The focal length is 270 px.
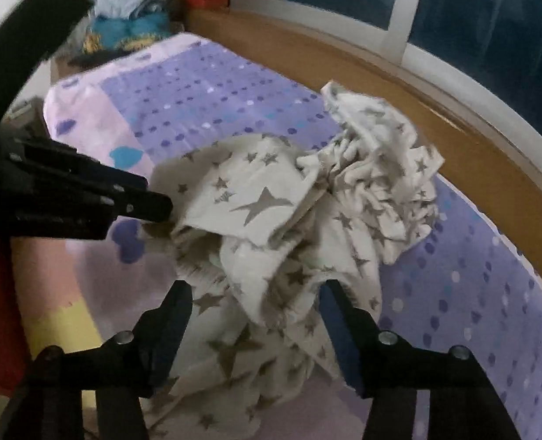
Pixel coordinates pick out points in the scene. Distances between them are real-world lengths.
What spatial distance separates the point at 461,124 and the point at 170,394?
0.43 meters

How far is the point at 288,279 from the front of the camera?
160 mm

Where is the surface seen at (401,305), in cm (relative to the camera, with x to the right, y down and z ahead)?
(11.2, 7.2, 20.2)

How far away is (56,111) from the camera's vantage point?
0.34m

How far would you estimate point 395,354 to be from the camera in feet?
0.23

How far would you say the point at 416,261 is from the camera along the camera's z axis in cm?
23.0

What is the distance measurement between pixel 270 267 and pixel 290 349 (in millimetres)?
65

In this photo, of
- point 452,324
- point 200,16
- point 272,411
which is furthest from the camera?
point 200,16

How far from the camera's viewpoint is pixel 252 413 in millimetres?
138

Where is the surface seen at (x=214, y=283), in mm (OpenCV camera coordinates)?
(-39, 45, 181)

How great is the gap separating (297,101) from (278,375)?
0.36 metres

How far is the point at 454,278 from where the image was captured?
222 millimetres

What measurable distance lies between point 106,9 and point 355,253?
836 mm

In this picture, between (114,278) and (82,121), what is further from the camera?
(82,121)

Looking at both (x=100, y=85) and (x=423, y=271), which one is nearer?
(x=423, y=271)

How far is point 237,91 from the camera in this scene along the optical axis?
0.39 m

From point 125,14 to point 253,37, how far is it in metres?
0.37

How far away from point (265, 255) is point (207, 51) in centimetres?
53.0

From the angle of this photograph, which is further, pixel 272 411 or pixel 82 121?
pixel 82 121

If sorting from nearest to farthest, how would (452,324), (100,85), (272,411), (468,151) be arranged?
(272,411) → (452,324) → (468,151) → (100,85)

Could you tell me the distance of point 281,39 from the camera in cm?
42.8

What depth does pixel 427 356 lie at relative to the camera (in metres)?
0.07

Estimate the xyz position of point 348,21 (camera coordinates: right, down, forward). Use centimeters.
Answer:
(16.3, -39.2, 41.2)
